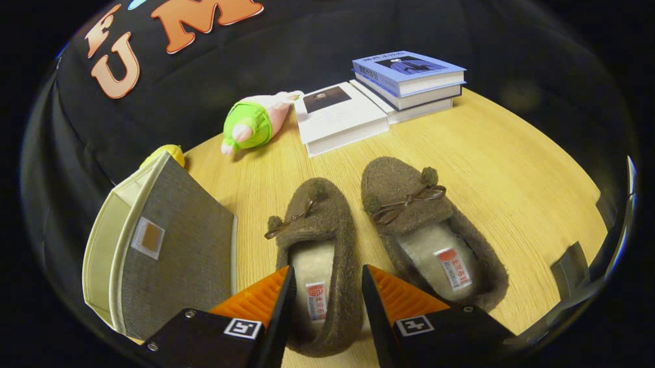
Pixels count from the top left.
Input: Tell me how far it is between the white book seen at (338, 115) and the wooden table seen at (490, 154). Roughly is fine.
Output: Approximately 29 centimetres.
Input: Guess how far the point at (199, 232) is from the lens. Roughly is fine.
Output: Approximately 22 centimetres.
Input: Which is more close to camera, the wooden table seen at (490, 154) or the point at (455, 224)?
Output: The point at (455, 224).
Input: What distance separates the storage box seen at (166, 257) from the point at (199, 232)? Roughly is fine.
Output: Approximately 7 centimetres.
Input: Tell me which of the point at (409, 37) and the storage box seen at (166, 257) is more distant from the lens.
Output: The point at (409, 37).
